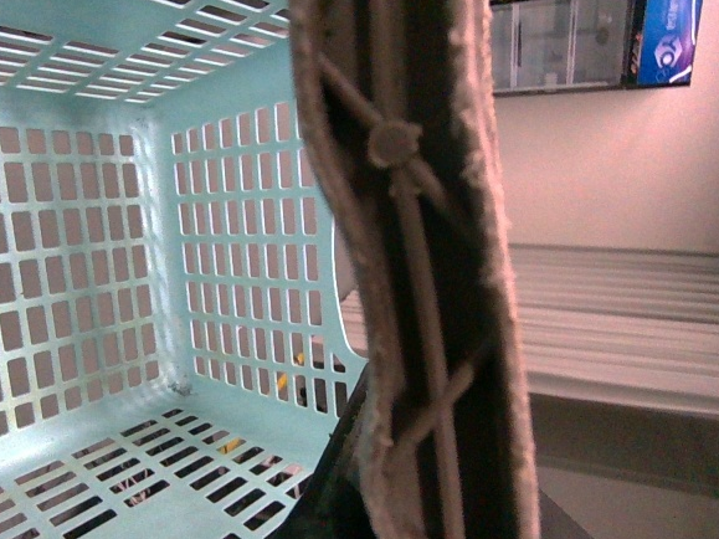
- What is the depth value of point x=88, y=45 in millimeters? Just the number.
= 219
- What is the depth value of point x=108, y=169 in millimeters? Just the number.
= 307
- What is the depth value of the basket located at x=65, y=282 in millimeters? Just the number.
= 295
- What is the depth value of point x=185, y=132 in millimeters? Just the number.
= 310
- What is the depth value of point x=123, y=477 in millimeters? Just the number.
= 270
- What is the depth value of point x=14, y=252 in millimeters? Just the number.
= 269
